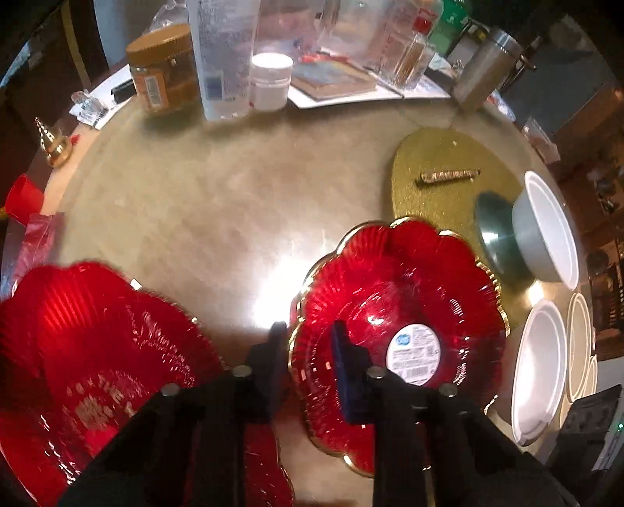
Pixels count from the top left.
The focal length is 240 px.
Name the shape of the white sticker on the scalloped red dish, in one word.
Round
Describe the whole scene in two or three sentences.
A cluttered tabletop is seen from above, with two shiny red scalloped dishes in front of a dark gripper. White bowls lie tipped on their sides at the right, near a round gold mat. Jars, clear containers and other small items crowd the far edge of the table.
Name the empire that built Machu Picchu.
The Inca Empire
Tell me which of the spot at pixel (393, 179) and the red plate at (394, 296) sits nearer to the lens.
The red plate at (394, 296).
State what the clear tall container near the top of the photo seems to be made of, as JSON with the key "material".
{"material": "plastic"}
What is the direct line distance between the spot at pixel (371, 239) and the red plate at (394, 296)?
4.4 centimetres.
